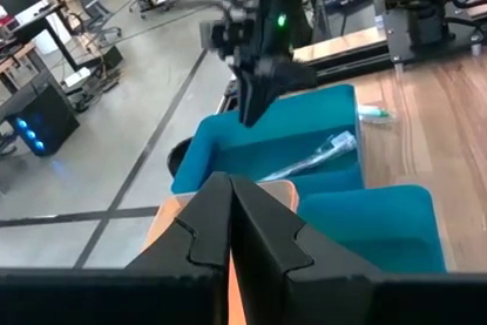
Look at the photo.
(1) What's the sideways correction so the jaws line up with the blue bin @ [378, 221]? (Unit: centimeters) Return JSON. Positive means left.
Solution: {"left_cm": -17.9}
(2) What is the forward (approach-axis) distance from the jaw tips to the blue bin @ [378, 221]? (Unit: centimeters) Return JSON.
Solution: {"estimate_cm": 24.6}
